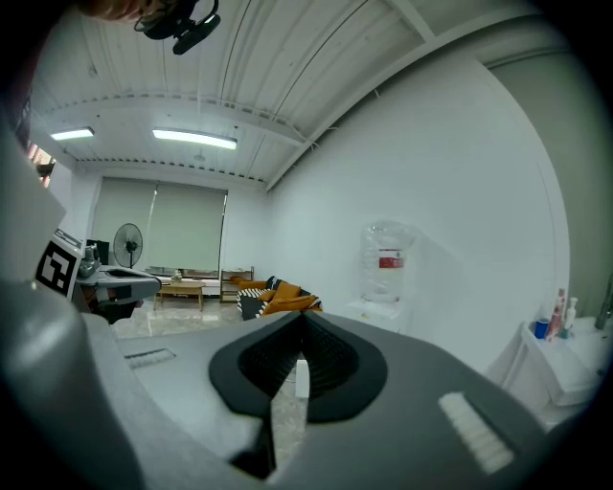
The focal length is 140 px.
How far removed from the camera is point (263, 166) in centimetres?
327.4

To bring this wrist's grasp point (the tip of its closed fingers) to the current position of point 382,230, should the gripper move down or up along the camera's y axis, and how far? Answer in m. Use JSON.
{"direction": "up", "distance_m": 0.126}

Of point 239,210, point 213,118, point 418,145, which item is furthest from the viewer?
point 239,210

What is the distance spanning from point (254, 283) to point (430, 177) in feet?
10.63

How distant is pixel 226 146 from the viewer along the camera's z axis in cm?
194.9

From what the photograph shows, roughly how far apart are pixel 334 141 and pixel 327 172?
53.4 cm

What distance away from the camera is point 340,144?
1.81m

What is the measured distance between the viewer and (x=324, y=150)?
2117 mm

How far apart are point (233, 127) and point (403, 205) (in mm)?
2845

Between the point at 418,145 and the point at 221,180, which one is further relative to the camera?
the point at 221,180

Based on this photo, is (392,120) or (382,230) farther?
(392,120)

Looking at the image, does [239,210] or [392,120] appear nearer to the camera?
[392,120]

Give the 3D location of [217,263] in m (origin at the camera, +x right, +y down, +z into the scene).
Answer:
(-2.217, 0.592, 3.388)

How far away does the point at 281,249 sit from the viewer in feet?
9.71

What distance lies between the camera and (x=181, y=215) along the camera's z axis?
3.06 meters

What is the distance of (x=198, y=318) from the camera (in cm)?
216.7

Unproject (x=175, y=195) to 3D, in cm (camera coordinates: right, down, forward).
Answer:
(-339.9, -119.8, 300.3)

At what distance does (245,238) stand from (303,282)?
7.372 ft

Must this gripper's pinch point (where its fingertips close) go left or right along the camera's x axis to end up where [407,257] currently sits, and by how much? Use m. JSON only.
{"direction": "right", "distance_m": 0.771}

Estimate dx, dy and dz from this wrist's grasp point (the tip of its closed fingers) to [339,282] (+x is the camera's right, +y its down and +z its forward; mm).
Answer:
(411, 425, 1473)

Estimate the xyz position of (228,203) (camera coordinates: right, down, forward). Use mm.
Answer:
(-2022, -1005, 3558)

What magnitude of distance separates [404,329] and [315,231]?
61.78 inches

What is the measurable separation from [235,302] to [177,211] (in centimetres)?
280.3

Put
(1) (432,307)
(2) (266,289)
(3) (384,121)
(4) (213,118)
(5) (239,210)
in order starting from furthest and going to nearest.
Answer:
(5) (239,210), (2) (266,289), (4) (213,118), (3) (384,121), (1) (432,307)

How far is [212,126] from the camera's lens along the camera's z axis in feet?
6.22

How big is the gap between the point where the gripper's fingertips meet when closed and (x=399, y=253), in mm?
1005

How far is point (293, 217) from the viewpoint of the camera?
2694 mm
